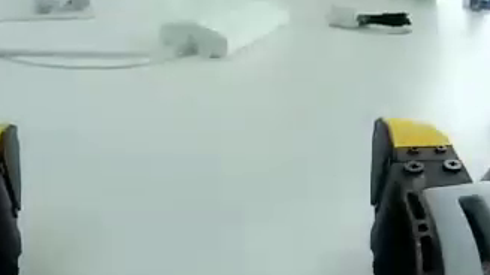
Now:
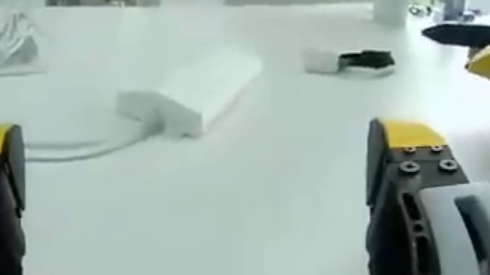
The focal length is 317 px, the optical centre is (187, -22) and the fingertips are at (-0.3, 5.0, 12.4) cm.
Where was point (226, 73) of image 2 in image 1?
[255, 17]
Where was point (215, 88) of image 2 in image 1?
[244, 26]
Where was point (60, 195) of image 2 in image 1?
[98, 99]
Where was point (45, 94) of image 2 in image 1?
[95, 31]
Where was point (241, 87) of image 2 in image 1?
[268, 30]
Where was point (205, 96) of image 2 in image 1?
[234, 30]
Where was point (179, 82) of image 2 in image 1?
[213, 19]
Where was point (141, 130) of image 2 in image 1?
[176, 51]
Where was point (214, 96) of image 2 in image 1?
[242, 32]
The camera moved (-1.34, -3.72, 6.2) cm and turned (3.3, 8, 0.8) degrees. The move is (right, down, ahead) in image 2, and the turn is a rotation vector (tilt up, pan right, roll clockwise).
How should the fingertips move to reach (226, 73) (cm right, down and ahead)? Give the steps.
Same point in image 1: (255, 17)
Lens distortion: too large to triangulate
Estimated depth ≈ 34.0 cm
Right of the camera ≈ 4.3 cm
Down from the camera ≈ 10.6 cm
From the fingertips = (right, down, depth) − fingertips = (4.3, 10.6, 34.0) − (-0.3, 5.0, 12.4) = (4.6, 5.6, 21.6) cm
Between the fingers? no
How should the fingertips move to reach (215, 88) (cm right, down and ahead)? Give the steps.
Same point in image 1: (244, 26)
Lens distortion: too large to triangulate
Estimated depth ≈ 31.0 cm
Right of the camera ≈ 2.9 cm
Down from the camera ≈ 11.3 cm
From the fingertips = (right, down, depth) − fingertips = (2.9, 11.3, 31.0) − (-0.3, 5.0, 12.4) = (3.2, 6.3, 18.6) cm
Between the fingers? no
